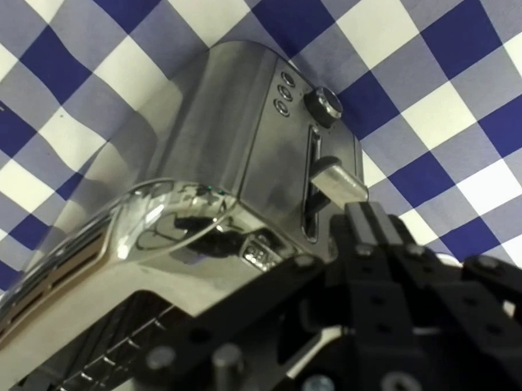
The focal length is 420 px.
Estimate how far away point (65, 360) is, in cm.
25.0
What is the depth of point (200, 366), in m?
0.083
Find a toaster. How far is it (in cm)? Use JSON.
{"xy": [216, 188], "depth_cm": 17.0}
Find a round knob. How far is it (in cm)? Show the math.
Pixel: (323, 105)
Edge pixels: (311, 91), (336, 120)
Size in pixels = sqrt((336 - 311)^2 + (120 - 91)^2) = 38 px
Physical size: about 2.4 cm
Depth = focal length * physical size / size in pixels = 420 * 2.4 / 38 = 26.5 cm
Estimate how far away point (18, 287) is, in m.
0.201
